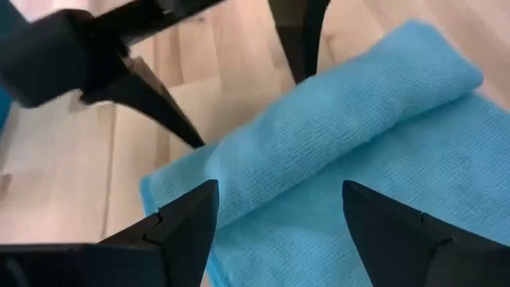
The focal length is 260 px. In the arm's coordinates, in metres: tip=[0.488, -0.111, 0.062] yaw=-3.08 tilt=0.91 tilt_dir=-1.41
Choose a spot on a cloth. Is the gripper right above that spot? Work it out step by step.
Cloth: at (385, 124)
Where the gripper would land: (285, 221)
Offset right in the image ≈ 0.060 m
Offset up in the image ≈ 0.045 m
Image right, in the arm's axes = (cos(yaw), sin(yaw)) = (cos(-3.08), sin(-3.08)) = (-0.998, -0.062)
Image up, in the arm's axes = (-sin(yaw), cos(yaw)) = (0.062, -0.998)
Move = offset right * image right + offset up * image up = 0.060 * (-0.998, -0.062) + 0.045 * (0.062, -0.998) = (-0.057, -0.049) m
Target = tip + move = (0.488, -0.111) + (-0.057, -0.049) = (0.431, -0.160) m
Length of the move = sqrt((-0.057)^2 + (-0.049)^2) = 0.075 m
Lined up (within 0.02 m)? 0.075 >= 0.02, so no
